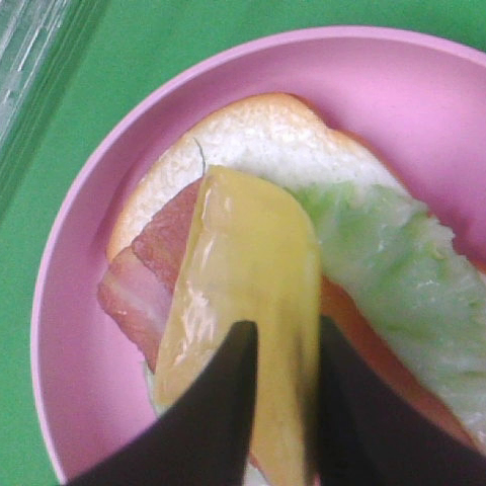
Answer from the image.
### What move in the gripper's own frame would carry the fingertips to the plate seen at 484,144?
To get to the plate seen at 484,144: 6.9 cm to the right, 3.8 cm up and 6.2 cm forward.

